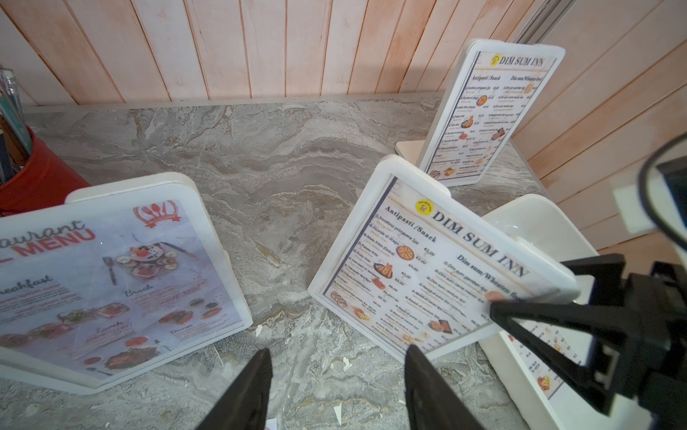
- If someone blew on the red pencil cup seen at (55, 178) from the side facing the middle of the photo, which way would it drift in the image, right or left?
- left
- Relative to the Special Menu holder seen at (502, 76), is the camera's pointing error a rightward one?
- no
